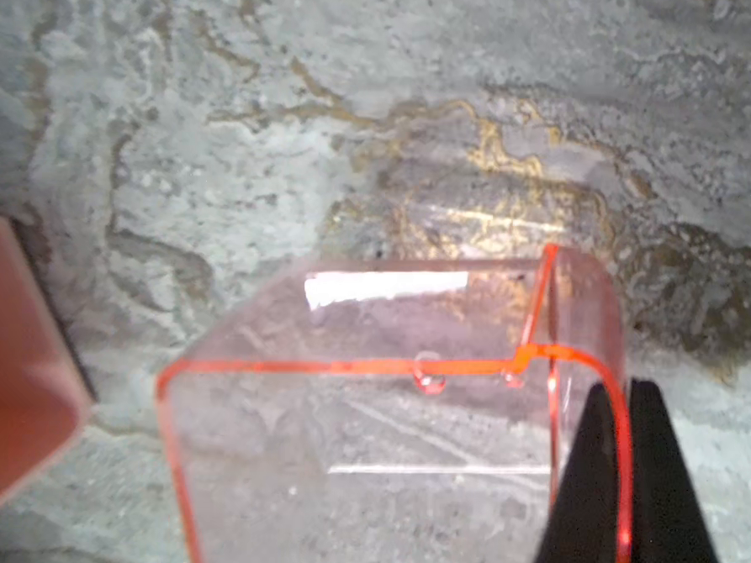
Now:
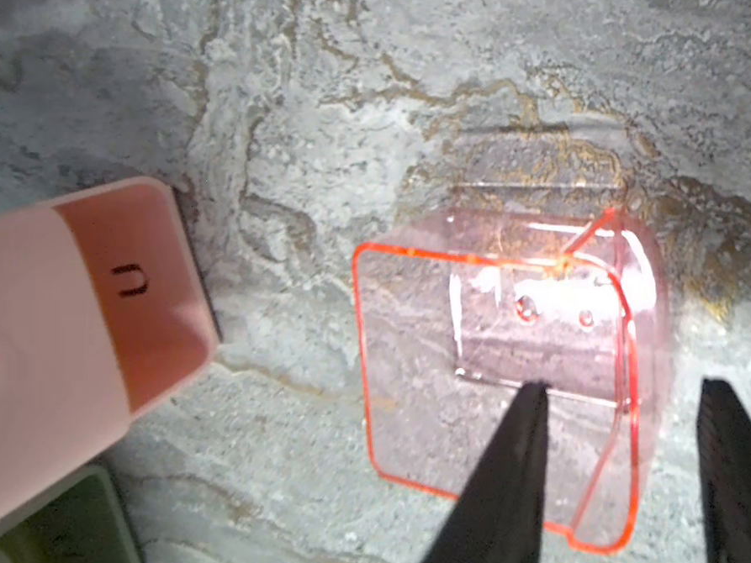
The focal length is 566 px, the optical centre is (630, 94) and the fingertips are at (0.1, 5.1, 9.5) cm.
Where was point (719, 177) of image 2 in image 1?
[728, 225]
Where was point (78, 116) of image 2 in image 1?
out of view
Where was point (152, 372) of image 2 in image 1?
[1, 452]
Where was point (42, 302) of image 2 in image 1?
out of view
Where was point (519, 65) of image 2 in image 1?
[477, 83]
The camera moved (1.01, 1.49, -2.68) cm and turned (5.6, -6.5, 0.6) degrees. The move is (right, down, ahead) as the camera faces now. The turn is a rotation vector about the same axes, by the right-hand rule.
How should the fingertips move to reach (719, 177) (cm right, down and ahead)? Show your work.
Match in image 1: (728, 225)
Lens distortion: small
Without the rotation = (728, 225) rotated by (-5.6, 6.5, -0.6) degrees = (801, 288)
Disparity in y = 288 - 177 = 111 px
Pixels from centre = 288 - 94 = 194 px
Depth = (focal length * move down - pixels from centre * move ahead) / disparity = (566 * 1.49 - 194 * (-2.68)) / 111 = (843.34 - (-519.92)) / 111 = 1363.26 / 111 = 12.3 cm
Right of the camera = (x - centre x) * depth / focal length = (719 - 630) * 12.3 / 566 = 1.9 cm
Down from the camera = (y - centre y) * depth / focal length = (177 - 94) * 12.3 / 566 = 1.8 cm
Offset = (right, down, depth) - fingertips = (1.9, 1.8, 12.3) - (0.1, 5.1, 9.5) = (1.8, -3.3, 2.8) cm
Between the fingers? no
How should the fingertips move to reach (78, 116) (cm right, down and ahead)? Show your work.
Match in image 1: out of view, so can't triangulate
Depth ~ 16.9 cm
Right of the camera = (x - centre x) * depth / focal length = (78 - 630) * 16.9 / 566 = -16.5 cm
Down from the camera = (y - centre y) * depth / focal length = (116 - 94) * 16.9 / 566 = 0.7 cm
Offset = (right, down, depth) - fingertips = (-16.5, 0.7, 16.9) - (0.1, 5.1, 9.5) = (-16.6, -4.4, 7.4) cm
Between the fingers? no
